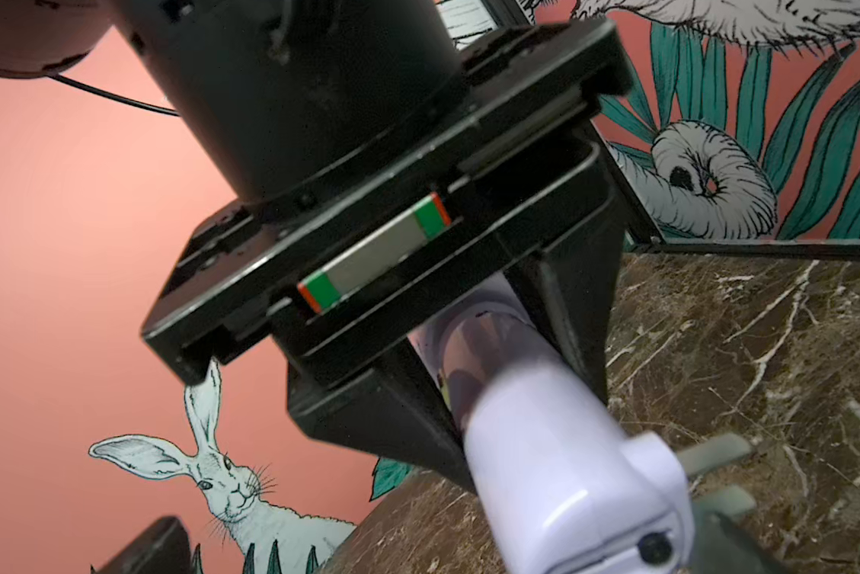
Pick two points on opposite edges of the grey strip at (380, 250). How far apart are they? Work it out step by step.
Real span ≈ 3.0 cm
Opposite edges: (306, 302), (445, 206)
Apparent span = √((445 − 306)² + (302 − 206)²) = 169 px
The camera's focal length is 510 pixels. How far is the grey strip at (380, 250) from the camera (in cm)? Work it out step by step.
Distance = focal length × real span ÷ apparent span = 510 × 3.0 ÷ 169 = 9.1 cm
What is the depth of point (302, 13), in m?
0.077
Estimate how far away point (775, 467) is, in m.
0.361
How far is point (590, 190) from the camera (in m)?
0.099
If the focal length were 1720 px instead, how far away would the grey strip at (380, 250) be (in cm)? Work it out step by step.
Distance = focal length × real span ÷ apparent span = 1720 × 3.0 ÷ 169 = 30.5 cm
